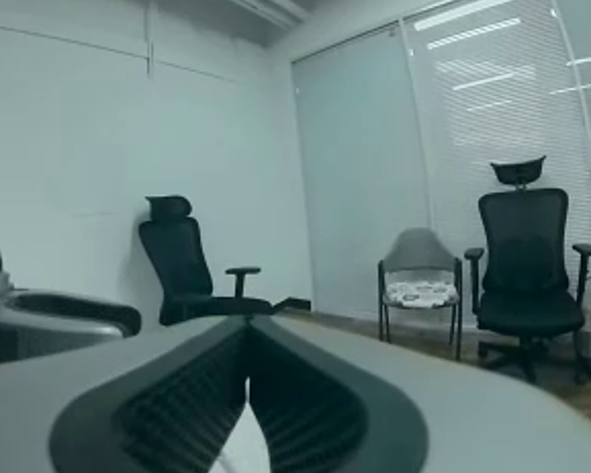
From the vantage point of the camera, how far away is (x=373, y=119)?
92.68 inches

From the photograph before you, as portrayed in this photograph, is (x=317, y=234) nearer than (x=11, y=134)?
No

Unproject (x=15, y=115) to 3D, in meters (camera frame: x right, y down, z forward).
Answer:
(-1.543, -0.604, 1.208)

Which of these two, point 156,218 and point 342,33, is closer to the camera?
point 156,218

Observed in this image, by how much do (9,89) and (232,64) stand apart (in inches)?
70.17

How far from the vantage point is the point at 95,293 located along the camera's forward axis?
65.24 inches

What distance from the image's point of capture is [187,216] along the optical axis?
2.016 metres

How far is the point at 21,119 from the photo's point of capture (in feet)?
4.064

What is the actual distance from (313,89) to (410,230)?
1508mm

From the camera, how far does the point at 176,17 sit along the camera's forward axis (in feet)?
6.336

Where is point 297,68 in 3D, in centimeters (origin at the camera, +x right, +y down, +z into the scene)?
(4.6, -158.4, 265.5)

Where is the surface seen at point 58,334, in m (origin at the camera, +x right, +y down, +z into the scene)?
(-0.135, 0.064, 0.151)

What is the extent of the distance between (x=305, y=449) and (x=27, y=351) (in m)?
0.170

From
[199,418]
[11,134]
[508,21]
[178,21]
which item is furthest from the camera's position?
[178,21]

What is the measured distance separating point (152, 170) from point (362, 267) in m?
1.826

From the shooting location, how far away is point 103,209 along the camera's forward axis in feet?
5.487

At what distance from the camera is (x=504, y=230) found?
1702 mm

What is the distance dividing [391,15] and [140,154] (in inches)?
87.67

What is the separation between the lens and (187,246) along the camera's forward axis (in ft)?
6.363

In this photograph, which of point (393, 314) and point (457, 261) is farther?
point (393, 314)

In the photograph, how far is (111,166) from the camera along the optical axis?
66.33 inches

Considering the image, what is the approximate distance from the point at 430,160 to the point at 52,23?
2.748 meters

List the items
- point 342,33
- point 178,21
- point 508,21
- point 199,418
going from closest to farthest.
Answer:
point 199,418 < point 508,21 < point 178,21 < point 342,33
